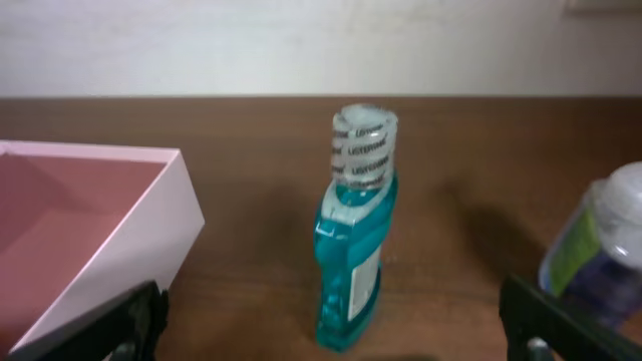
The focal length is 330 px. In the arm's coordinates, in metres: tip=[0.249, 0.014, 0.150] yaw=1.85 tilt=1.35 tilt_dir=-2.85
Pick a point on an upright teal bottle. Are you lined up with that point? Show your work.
Upright teal bottle: pixel (353, 246)
Spot straight below the gripper: below the picture
Error right in the picture ≈ 0.017 m
Error up in the picture ≈ 0.060 m
Picture right, in the arm's axes = (cos(yaw), sin(yaw)) = (cos(1.85), sin(1.85)) = (-0.276, 0.961)
Picture up, in the arm's axes = (-sin(yaw), cos(yaw)) = (-0.961, -0.276)
Move = error right × picture right + error up × picture up = 0.017 × (-0.276, 0.961) + 0.060 × (-0.961, -0.276) = (-0.062, 0.000) m
Goal = tip + move = (0.249, 0.014) + (-0.062, 0.000) = (0.187, 0.014) m
Length of the move = √((-0.062)² + 0.000²) = 0.062 m
Lined up (within 0.02 m)? 0.062 ≥ 0.02, so no
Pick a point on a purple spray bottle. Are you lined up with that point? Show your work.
Purple spray bottle: pixel (600, 246)
Spot straight below the gripper: below the picture
Error right in the picture ≈ 0.171 m
Error up in the picture ≈ 0.081 m
Picture right, in the arm's axes = (cos(yaw), sin(yaw)) = (cos(1.85), sin(1.85)) = (-0.276, 0.961)
Picture up, in the arm's axes = (-sin(yaw), cos(yaw)) = (-0.961, -0.276)
Move = error right × picture right + error up × picture up = 0.171 × (-0.276, 0.961) + 0.081 × (-0.961, -0.276) = (-0.125, 0.142) m
Goal = tip + move = (0.249, 0.014) + (-0.125, 0.142) = (0.124, 0.156) m
Length of the move = √((-0.125)² + 0.142²) = 0.189 m
Lined up (within 0.02 m)? 0.189 ≥ 0.02, so no
